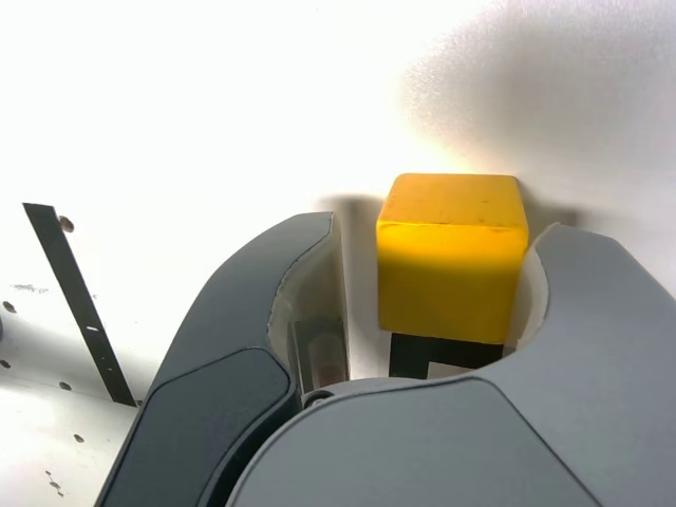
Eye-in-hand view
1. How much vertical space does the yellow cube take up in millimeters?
As it sits, the yellow cube is 45 millimeters tall.
